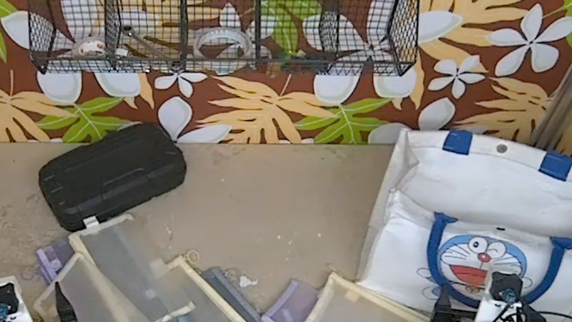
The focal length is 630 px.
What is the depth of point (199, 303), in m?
1.000
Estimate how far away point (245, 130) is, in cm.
124.5
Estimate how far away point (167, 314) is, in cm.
95.9
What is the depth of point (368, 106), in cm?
120.5
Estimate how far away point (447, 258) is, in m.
0.910
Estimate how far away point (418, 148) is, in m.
0.945
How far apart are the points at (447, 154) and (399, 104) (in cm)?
27.6
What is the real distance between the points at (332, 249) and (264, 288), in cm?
15.0
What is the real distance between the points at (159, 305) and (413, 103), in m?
0.625
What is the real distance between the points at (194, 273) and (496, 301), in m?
0.456
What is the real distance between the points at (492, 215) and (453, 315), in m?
0.239
